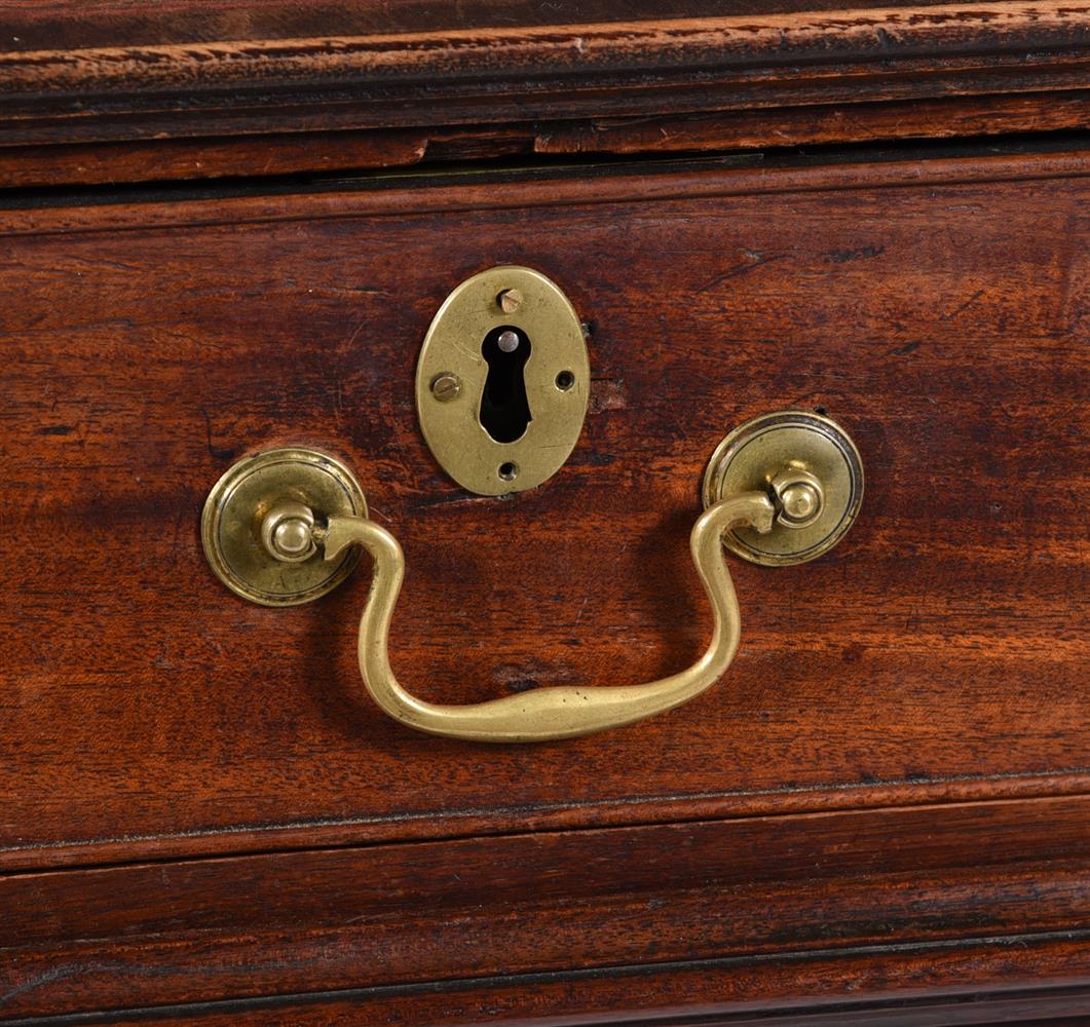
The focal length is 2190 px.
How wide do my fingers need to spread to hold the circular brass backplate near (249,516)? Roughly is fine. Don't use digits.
Three centimetres.
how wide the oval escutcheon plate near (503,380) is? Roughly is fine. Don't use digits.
Three centimetres.
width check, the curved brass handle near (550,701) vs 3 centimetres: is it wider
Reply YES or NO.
YES.
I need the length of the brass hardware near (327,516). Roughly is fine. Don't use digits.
Ten centimetres.
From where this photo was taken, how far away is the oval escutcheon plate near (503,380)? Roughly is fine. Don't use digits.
Thirty-seven centimetres.
